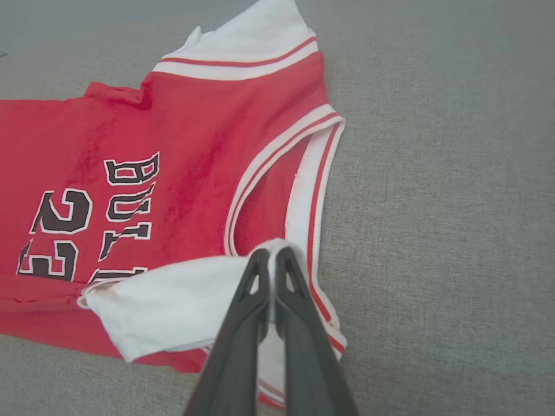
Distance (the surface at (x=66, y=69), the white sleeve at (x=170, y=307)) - 0.375 m.
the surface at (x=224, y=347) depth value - 0.062 m.
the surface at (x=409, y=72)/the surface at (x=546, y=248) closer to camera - The surface at (x=546, y=248).
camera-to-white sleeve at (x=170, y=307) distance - 0.134 m.
